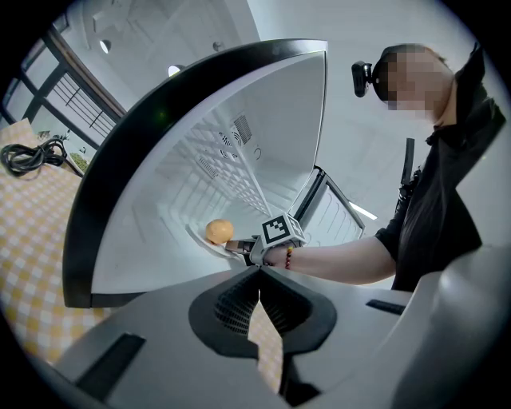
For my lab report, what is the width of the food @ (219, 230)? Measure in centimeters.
Roughly 7.2 centimeters

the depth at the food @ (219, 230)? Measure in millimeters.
Roughly 284 millimeters

